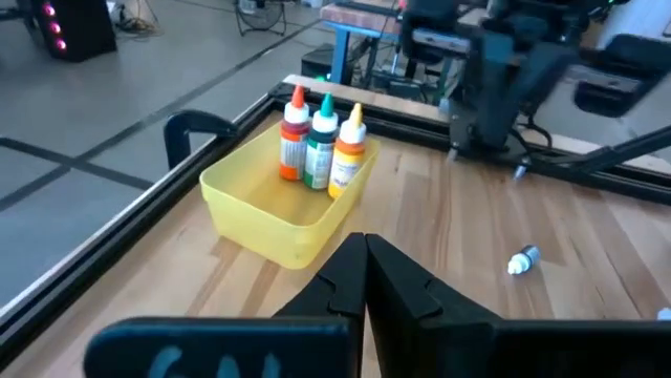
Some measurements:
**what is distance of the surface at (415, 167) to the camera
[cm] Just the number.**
51

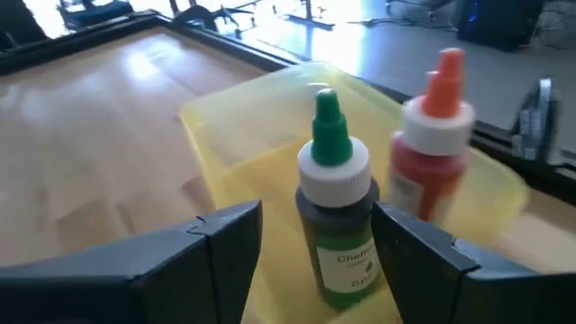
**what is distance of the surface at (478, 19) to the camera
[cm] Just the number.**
223

